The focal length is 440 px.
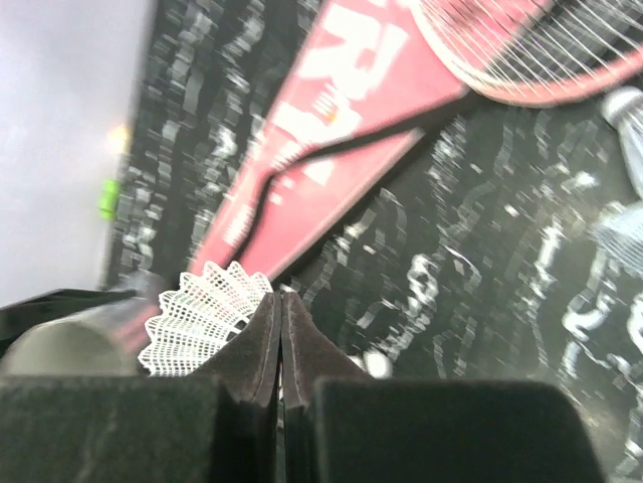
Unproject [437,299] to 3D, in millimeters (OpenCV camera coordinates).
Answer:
(106, 53, 408)

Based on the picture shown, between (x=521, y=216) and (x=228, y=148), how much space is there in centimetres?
36.0

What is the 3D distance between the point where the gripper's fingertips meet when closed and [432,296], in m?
0.288

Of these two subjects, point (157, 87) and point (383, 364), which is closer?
point (383, 364)

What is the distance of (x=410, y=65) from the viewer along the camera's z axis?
1.381 feet

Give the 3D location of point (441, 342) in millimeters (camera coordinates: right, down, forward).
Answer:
(108, 92, 403)

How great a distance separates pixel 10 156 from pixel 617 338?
76.9cm

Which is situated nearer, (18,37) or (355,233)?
(355,233)

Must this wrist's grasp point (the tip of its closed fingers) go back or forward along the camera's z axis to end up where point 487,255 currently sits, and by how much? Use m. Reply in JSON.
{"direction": "forward", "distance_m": 0.239}

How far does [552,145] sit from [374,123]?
0.158m

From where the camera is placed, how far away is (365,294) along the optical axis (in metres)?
0.447

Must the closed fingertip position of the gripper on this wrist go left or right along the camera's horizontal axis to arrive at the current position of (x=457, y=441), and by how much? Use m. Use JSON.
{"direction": "right", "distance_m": 0.023}

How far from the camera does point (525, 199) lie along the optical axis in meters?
0.374

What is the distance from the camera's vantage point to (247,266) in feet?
1.695

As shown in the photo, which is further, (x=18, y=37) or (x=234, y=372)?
(x=18, y=37)

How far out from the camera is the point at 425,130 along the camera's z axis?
416mm

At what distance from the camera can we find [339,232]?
1.534 ft

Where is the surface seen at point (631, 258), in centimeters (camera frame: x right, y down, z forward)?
(22.5, 1.2, 33.2)

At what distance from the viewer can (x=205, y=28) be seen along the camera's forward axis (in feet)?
1.986

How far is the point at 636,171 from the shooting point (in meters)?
0.307

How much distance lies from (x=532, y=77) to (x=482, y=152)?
68 millimetres

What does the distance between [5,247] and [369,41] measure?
2.003ft

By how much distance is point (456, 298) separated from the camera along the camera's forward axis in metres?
0.399

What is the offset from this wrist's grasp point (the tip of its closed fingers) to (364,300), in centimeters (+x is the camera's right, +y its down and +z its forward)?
(5.6, 3.8, 29.8)

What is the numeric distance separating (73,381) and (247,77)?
0.573 metres

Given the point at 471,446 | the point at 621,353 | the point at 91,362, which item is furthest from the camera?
the point at 621,353

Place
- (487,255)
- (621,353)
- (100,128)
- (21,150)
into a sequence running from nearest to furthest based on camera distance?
1. (621,353)
2. (487,255)
3. (21,150)
4. (100,128)
